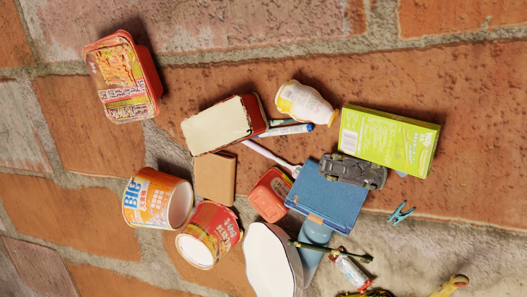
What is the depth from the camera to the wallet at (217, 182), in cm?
86.2
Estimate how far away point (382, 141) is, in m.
0.61
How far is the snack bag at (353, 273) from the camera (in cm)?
78.7
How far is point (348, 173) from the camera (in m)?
0.65
